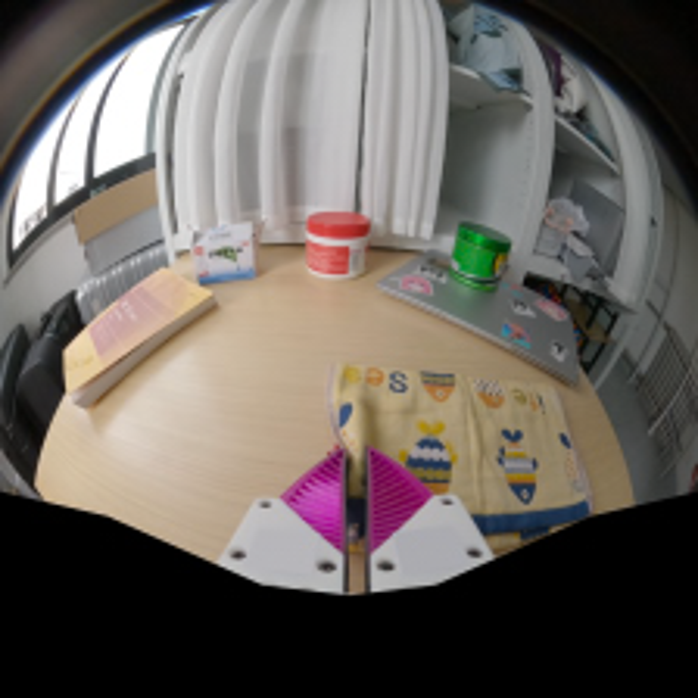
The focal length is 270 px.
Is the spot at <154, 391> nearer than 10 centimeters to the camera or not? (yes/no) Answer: no
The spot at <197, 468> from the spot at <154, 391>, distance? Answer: about 10.6 centimeters
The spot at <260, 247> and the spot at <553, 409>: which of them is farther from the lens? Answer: the spot at <260, 247>
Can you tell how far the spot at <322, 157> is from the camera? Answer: about 37.6 centimeters
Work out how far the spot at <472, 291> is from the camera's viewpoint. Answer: about 37.1 centimeters
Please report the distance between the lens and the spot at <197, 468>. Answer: about 16.9 centimeters
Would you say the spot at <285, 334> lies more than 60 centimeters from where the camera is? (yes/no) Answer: no
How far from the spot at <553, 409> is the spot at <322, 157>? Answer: about 49.1 centimeters
